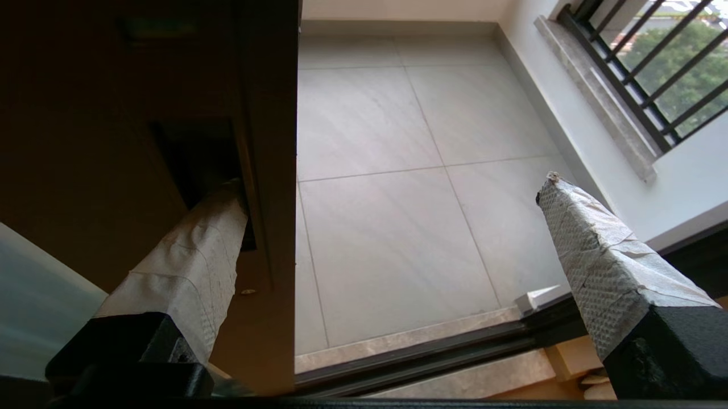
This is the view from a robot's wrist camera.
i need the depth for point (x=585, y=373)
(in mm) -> 1079 mm or so.
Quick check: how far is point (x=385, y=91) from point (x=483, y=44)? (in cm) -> Roughly 69.3 cm in a straight line.
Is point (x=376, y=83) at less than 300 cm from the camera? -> yes
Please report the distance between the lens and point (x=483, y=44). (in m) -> Approximately 1.922 m.
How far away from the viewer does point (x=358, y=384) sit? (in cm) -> 103.9 cm from the camera.
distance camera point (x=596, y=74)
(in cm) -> It's about 148.4 cm away.
